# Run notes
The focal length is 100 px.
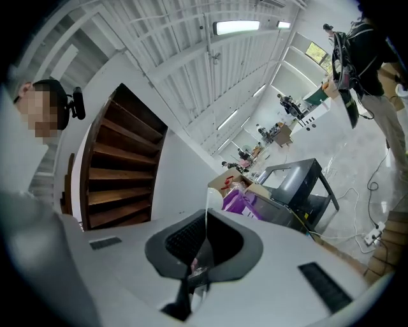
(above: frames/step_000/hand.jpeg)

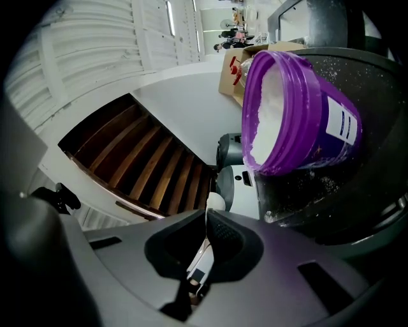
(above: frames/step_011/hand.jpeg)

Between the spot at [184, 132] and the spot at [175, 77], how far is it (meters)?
Estimated: 0.86 m.

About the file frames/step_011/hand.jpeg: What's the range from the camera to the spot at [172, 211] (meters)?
Close to 1.22 m.

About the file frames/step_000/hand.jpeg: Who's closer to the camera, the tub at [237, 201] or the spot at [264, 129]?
The tub at [237, 201], I think.

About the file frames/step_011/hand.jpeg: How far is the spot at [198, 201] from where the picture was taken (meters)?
Close to 1.72 m.

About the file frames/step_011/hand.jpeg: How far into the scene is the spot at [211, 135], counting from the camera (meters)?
I'd say 1.60 m.

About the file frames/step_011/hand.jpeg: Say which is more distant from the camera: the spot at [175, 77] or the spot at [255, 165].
The spot at [175, 77], it's more distant.

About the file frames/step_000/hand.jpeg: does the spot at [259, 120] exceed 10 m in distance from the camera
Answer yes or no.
no

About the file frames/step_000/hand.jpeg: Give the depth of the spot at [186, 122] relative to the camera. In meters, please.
It's about 2.40 m away.

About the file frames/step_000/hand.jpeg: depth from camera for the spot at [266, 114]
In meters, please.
4.42 m or so.

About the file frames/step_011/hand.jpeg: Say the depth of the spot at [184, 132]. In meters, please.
Looks like 1.61 m.

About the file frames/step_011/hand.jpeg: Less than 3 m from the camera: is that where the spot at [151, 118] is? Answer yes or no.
yes

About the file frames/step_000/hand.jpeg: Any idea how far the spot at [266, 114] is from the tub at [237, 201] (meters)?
Around 5.82 m.

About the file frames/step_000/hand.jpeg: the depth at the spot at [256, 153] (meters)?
It's about 4.99 m away.

